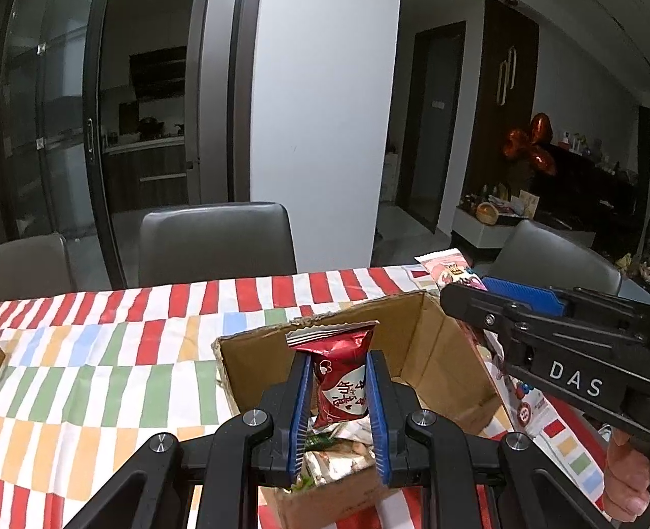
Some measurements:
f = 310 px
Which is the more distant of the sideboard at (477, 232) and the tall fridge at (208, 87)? the sideboard
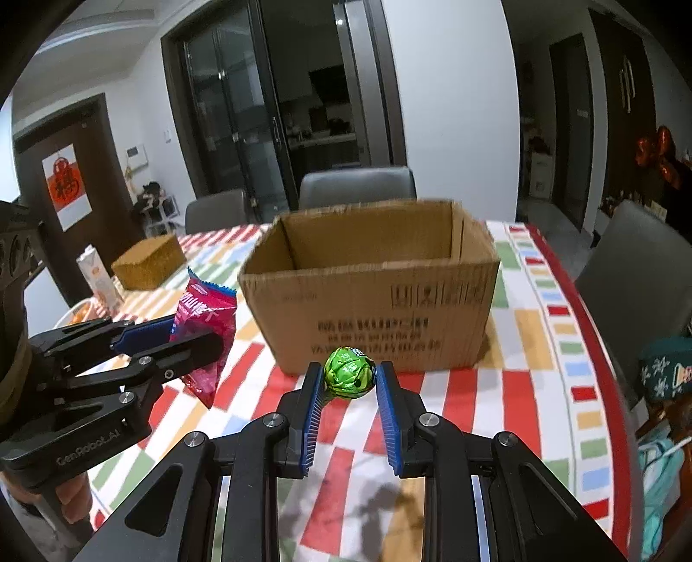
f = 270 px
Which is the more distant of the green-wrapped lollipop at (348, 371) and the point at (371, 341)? the point at (371, 341)
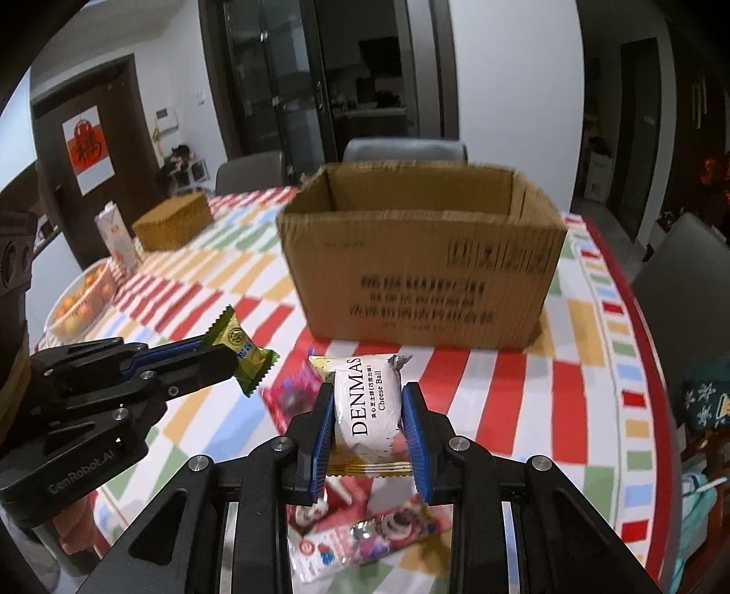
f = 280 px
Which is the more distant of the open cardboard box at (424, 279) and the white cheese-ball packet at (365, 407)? the open cardboard box
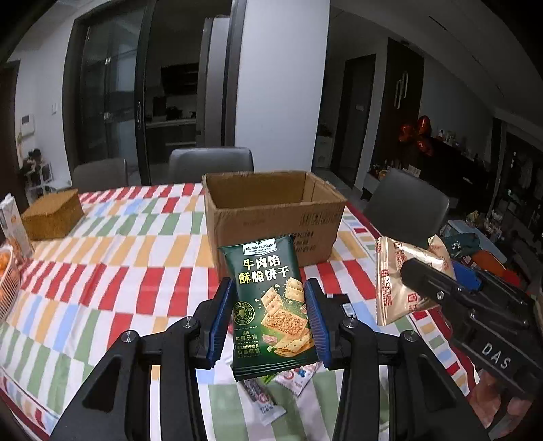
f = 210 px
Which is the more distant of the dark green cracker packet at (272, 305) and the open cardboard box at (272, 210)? the open cardboard box
